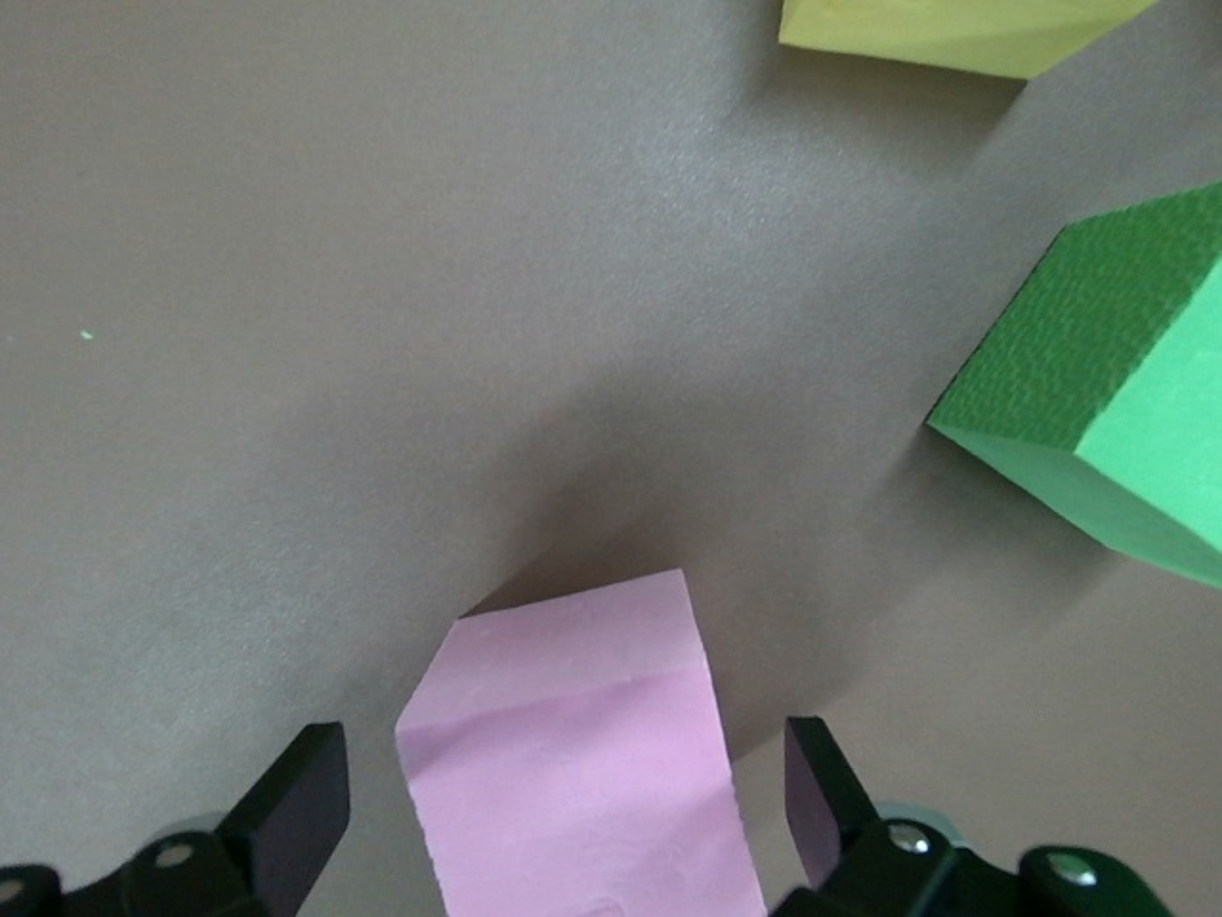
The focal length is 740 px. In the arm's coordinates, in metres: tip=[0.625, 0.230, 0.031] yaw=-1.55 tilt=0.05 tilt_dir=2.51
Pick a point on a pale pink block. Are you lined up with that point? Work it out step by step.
Pale pink block: pixel (566, 768)
Going straight down, the gripper lands at: (567, 730)
Offset right in the picture ≈ 0.002 m
Offset up in the picture ≈ 0.007 m (measured in the arm's xy plane; from this camera angle, the point appears below the landing spot)
Picture right, in the arm's axes = (cos(yaw), sin(yaw)) = (cos(-1.55), sin(-1.55)) = (0.021, -1.000)
Picture up, in the arm's axes = (-sin(yaw), cos(yaw)) = (1.000, 0.021)
Move = offset right × picture right + offset up × picture up = 0.002 × (0.021, -1.000) + 0.007 × (1.000, 0.021) = (0.007, -0.002) m
Target = tip + move = (0.625, 0.230) + (0.007, -0.002) = (0.632, 0.228) m
Length of the move = √(0.007² + (-0.002)²) = 0.007 m
Lined up (within 0.02 m)? 0.007 < 0.02, so yes
